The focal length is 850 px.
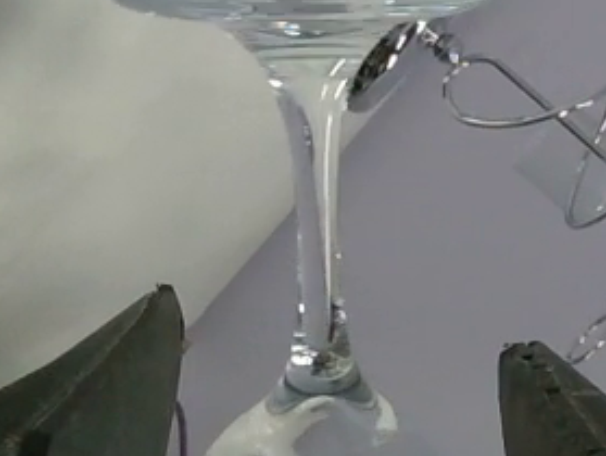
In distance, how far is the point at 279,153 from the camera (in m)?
0.548

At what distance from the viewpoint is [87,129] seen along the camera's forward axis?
0.234 m

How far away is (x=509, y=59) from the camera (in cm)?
91.5

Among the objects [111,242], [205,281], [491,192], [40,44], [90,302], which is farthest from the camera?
[491,192]

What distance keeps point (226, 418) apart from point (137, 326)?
35.01 inches

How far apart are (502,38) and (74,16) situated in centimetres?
79.7

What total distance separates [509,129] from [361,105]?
393 mm

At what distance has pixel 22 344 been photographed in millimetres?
350

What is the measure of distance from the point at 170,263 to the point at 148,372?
1.288 feet

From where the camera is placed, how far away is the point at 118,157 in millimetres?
276

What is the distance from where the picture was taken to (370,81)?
1.710ft

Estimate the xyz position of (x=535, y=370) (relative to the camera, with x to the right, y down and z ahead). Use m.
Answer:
(0.032, 0.020, 0.115)

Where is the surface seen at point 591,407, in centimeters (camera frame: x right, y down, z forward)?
(3.5, 2.2, 9.9)

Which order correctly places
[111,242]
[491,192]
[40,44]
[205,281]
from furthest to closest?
[491,192] > [205,281] > [111,242] > [40,44]

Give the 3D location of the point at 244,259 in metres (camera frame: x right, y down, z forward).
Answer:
(-0.058, 0.032, 0.881)

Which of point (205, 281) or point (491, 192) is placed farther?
point (491, 192)

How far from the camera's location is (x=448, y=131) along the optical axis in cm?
92.5

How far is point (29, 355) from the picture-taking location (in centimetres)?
37.4

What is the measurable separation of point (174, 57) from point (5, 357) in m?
0.155

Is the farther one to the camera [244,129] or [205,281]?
[205,281]

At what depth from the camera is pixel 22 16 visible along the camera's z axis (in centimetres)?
16.3

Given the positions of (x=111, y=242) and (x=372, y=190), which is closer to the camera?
(x=111, y=242)

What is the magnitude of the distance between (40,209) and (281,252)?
70.4cm
